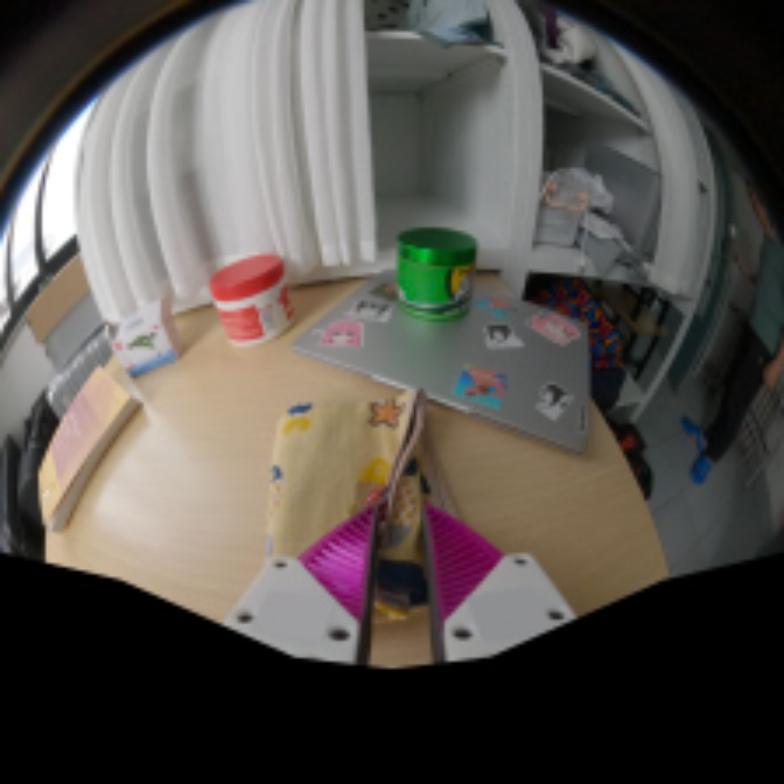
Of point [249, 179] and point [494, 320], point [249, 179] is higher.
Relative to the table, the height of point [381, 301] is 0.7 inches.
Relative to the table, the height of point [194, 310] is 0.0 inches.
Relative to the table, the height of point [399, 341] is 0.6 inches.
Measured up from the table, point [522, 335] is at 0.6 inches.
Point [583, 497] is 0.0 inches above the table.
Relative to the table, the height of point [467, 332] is 0.6 inches.
